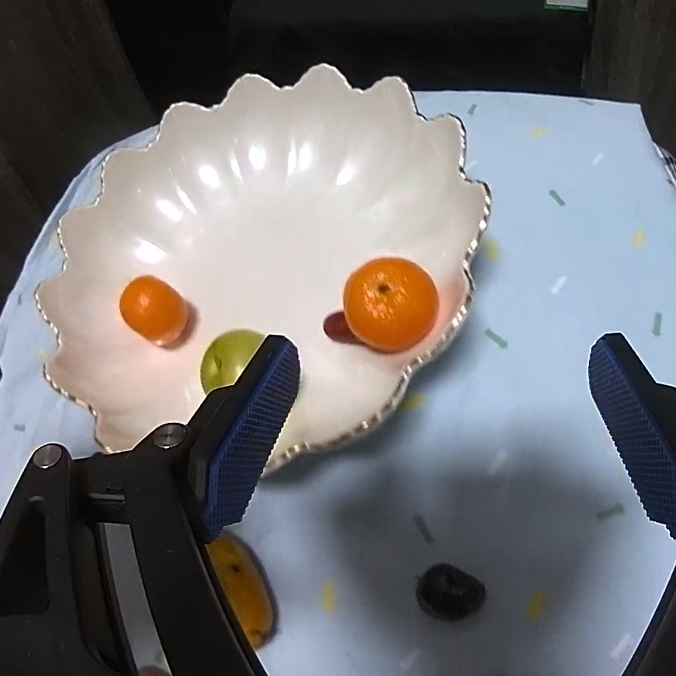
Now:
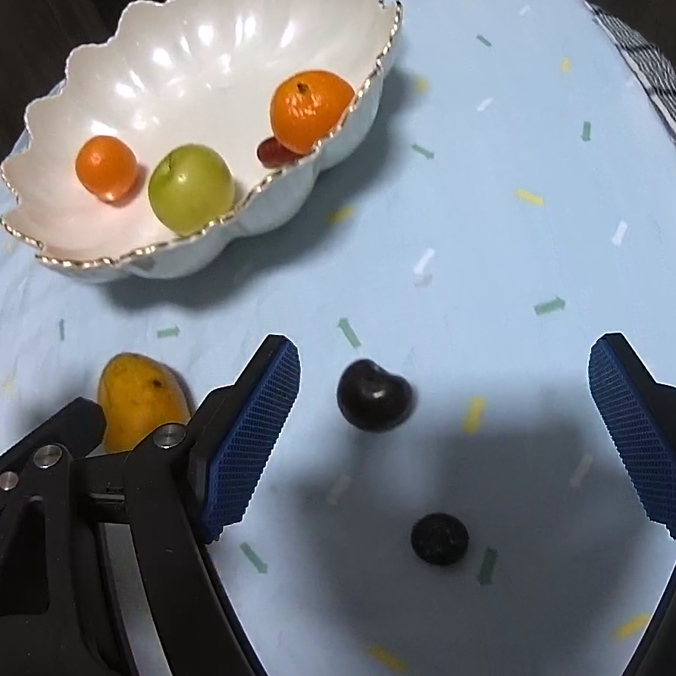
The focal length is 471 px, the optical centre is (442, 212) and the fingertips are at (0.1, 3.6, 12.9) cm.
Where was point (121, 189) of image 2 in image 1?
[171, 336]
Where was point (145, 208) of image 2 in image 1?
[194, 373]
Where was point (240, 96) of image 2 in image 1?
[295, 235]
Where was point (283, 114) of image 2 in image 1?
[359, 304]
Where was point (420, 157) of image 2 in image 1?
[493, 345]
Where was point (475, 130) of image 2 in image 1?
[548, 314]
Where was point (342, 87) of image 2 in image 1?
[425, 288]
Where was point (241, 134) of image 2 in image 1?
[302, 298]
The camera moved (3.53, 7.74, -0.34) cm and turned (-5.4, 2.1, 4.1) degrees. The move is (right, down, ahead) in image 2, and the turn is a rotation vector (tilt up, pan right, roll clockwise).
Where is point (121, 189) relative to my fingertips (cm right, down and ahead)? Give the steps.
Same point in image 1: (171, 336)
Lens distortion: too large to triangulate
Estimated depth ≈ 24.4 cm
Right of the camera ≈ -20.0 cm
Down from the camera ≈ -1.5 cm
Offset = (right, down, depth) − fingertips = (-20.0, -1.5, 24.4) − (0.1, 3.6, 12.9) = (-20.1, -5.1, 11.5) cm
Between the fingers? no
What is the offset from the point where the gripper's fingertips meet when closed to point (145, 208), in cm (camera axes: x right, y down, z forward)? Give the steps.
Same point in image 1: (194, 373)
Lens distortion: too large to triangulate
Estimated depth ≈ 25.1 cm
Right of the camera ≈ -18.5 cm
Down from the camera ≈ -0.3 cm
Offset = (right, down, depth) − fingertips = (-18.5, -0.3, 25.1) − (0.1, 3.6, 12.9) = (-18.6, -3.9, 12.2) cm
Between the fingers? no
